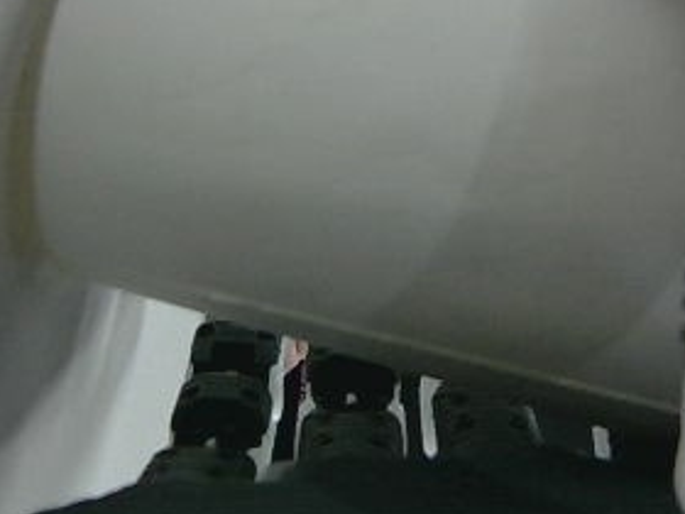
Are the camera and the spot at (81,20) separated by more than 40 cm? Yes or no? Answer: No
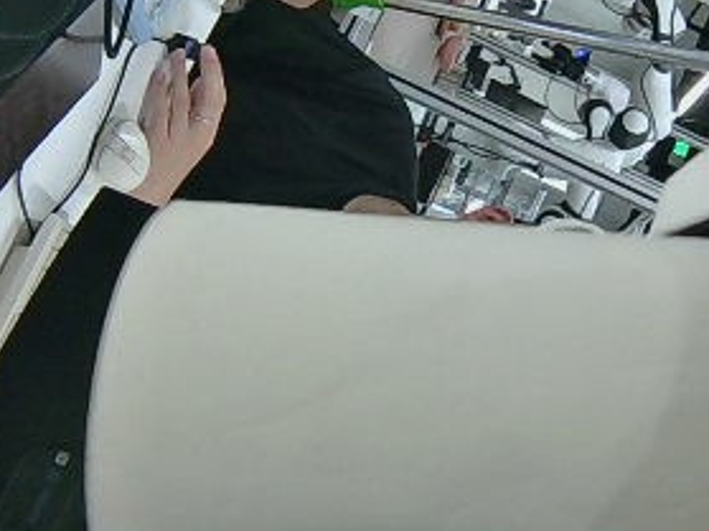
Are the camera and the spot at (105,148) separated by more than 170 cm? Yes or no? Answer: No
